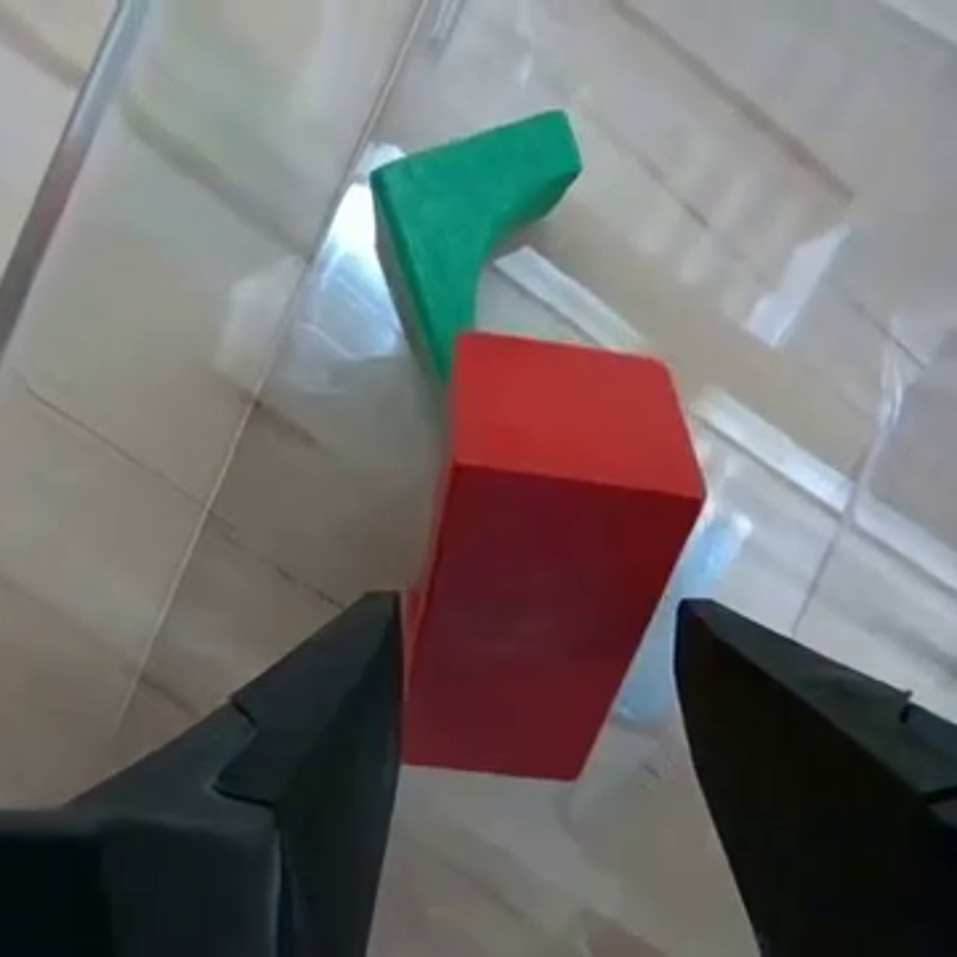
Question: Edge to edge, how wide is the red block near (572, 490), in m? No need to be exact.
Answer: Roughly 0.03 meters

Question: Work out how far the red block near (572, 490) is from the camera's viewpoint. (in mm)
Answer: Roughly 99 millimeters

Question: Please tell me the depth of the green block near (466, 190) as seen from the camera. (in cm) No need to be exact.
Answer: Roughly 12 centimeters

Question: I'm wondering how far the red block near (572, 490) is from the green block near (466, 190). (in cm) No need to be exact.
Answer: Roughly 5 centimeters

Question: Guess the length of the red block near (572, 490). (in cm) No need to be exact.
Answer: Roughly 6 centimeters

